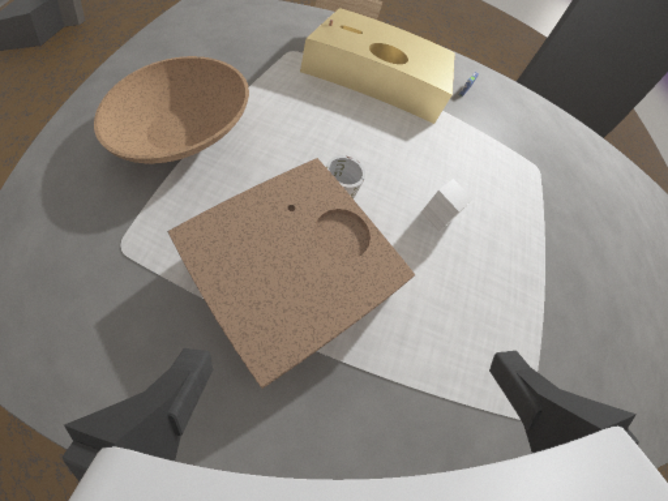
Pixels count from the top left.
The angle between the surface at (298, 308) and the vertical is 90 deg.
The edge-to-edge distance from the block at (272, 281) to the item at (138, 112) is 64 mm.
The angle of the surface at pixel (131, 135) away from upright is 57 deg.
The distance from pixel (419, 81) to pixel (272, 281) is 296 mm.
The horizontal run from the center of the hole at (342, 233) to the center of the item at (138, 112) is 216 mm.
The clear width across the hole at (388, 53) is 53 mm.
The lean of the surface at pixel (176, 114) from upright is 88 deg.
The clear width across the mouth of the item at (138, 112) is 152 mm.
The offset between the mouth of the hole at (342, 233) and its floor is 6 mm.
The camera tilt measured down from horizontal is 62 deg.
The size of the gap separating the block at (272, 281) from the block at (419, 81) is 180 mm.
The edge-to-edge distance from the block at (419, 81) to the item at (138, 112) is 101 mm.
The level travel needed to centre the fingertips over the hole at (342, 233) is 103 mm.
